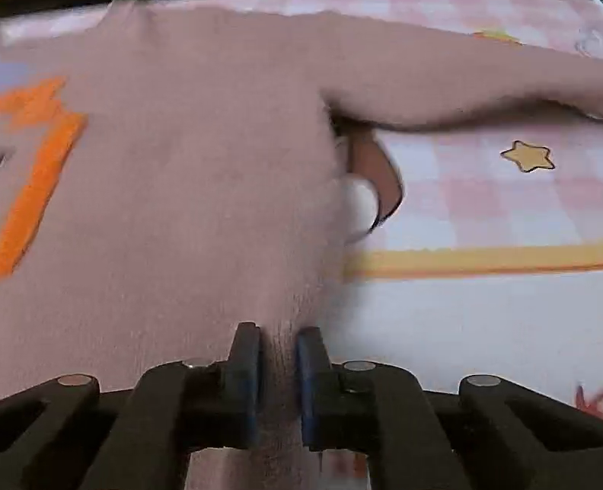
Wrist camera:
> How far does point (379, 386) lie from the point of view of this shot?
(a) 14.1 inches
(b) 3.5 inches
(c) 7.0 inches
(b) 3.5 inches
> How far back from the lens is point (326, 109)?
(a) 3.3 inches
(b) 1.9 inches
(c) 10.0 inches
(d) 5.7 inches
(c) 10.0 inches
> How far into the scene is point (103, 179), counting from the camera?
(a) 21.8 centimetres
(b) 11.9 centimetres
(a) 21.8 centimetres
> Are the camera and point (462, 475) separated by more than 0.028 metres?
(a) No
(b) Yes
(b) Yes
